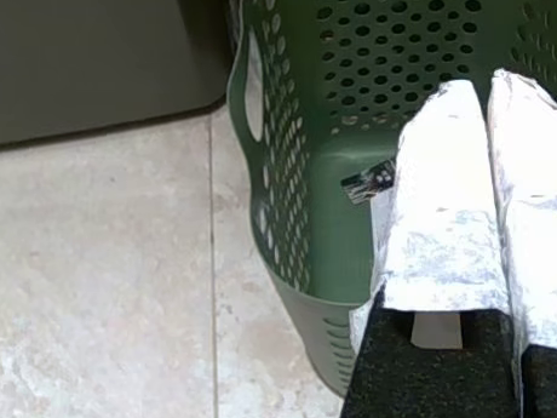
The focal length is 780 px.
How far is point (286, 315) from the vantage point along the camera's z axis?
0.868 m

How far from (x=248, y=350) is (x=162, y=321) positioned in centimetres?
10.1

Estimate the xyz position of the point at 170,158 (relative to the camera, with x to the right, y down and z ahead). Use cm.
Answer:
(-12.9, -6.4, 99.3)

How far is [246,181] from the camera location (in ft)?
3.169

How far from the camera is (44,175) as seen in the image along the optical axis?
1.001m

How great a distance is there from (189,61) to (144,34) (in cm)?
6.8

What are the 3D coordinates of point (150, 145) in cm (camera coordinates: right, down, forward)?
(-15.4, -8.0, 100.5)

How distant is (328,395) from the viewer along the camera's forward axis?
0.817 metres

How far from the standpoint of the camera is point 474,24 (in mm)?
810

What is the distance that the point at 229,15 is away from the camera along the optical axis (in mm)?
933

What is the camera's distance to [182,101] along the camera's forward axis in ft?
3.221

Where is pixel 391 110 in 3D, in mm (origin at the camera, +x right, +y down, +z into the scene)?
(137, -118, 923)

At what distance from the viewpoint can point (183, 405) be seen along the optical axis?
2.729ft

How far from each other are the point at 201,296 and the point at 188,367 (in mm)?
80

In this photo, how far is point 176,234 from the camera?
3.071ft
